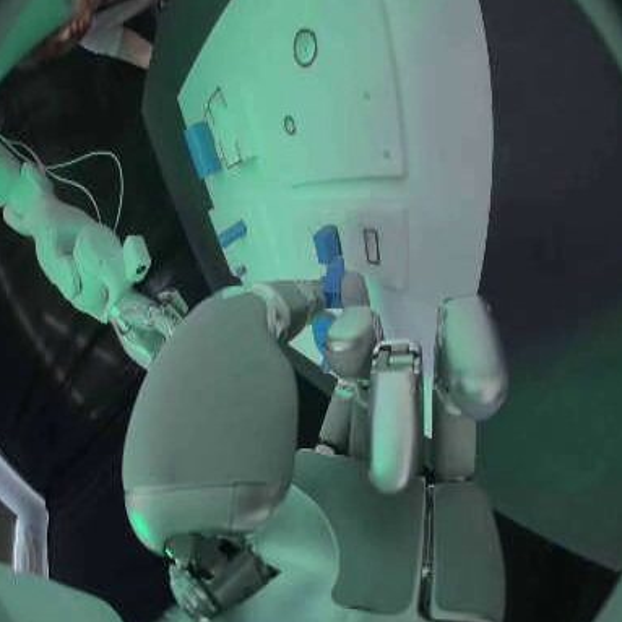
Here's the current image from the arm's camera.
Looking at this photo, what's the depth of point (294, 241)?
roughly 22.9 cm
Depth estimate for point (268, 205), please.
roughly 23.2 cm
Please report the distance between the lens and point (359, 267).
roughly 17.8 cm
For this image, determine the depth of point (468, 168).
roughly 9.3 cm
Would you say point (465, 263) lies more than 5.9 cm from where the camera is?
yes
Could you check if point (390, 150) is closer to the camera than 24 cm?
yes
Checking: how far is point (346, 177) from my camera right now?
roughly 14.6 cm
